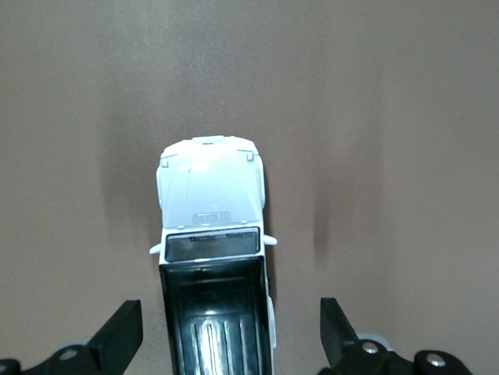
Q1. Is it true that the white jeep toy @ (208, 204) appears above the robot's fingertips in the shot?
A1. yes

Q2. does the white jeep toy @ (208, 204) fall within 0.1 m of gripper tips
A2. yes

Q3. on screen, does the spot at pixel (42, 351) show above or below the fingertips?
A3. below

